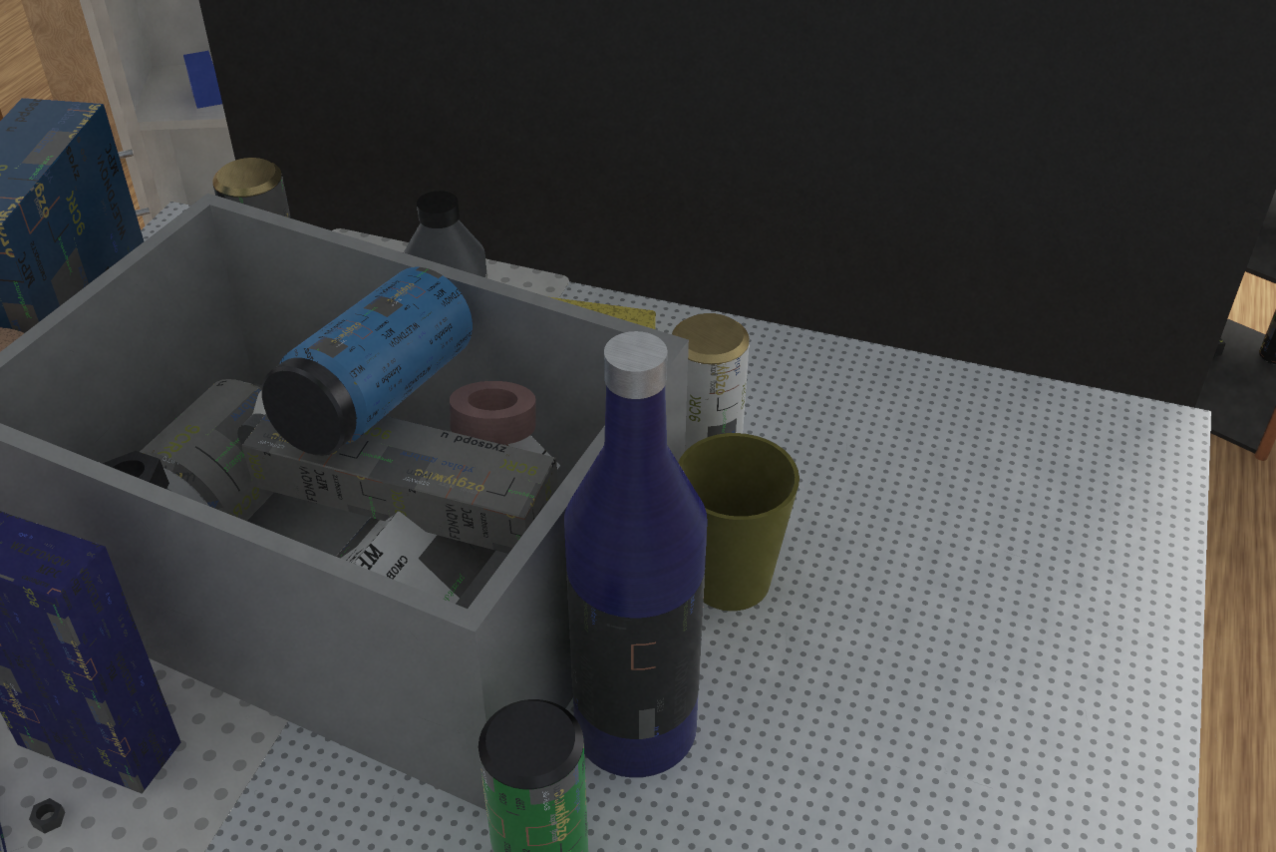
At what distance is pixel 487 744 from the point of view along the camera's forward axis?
684mm

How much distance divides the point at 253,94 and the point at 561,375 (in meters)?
0.596

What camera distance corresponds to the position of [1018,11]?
1.040 meters

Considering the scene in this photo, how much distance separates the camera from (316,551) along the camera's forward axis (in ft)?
2.396

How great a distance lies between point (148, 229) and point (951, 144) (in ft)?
2.354

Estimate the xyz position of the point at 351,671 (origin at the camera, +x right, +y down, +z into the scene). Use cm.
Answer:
(-16.2, 13.9, 77.6)

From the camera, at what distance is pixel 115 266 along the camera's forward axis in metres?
0.919

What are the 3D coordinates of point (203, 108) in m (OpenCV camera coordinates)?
(-0.640, -0.468, 2.019)

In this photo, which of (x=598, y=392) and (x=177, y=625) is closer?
(x=177, y=625)

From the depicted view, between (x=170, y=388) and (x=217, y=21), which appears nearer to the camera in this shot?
(x=170, y=388)

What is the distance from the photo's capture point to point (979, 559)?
95.5 centimetres

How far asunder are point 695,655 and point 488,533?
0.145m

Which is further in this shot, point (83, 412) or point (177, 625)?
point (83, 412)

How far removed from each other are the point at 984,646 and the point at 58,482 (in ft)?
1.915

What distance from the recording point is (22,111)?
99.0cm

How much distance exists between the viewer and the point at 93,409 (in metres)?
0.928

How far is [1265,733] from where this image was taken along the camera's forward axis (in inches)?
73.15
